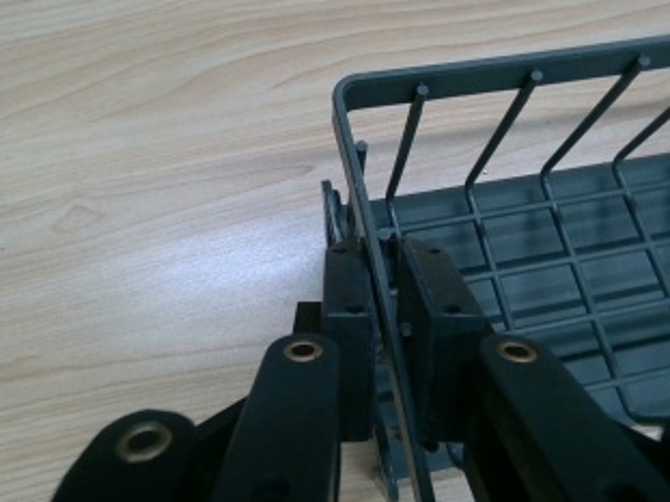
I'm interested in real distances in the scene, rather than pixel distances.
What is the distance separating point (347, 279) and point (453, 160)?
0.483 feet

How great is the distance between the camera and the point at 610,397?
0.18 m

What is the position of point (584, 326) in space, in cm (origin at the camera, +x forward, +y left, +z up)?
(18.6, -10.0, -3.0)

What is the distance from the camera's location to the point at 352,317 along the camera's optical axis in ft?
0.26

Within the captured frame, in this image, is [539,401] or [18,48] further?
[18,48]

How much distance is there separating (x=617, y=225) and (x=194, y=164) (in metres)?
0.19

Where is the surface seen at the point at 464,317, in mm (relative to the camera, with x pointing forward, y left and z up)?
(76, -21, -11)

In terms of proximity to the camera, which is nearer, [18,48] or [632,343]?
[632,343]

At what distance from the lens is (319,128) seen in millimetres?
223

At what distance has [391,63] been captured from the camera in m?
0.24

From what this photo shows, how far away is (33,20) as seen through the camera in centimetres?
24.0

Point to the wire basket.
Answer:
[569, 274]

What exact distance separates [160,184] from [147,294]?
0.167 ft

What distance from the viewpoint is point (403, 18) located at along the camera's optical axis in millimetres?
246

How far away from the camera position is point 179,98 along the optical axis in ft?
0.74

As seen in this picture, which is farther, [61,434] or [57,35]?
[57,35]

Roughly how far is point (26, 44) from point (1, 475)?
0.659ft

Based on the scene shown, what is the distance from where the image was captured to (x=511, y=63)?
0.372 feet
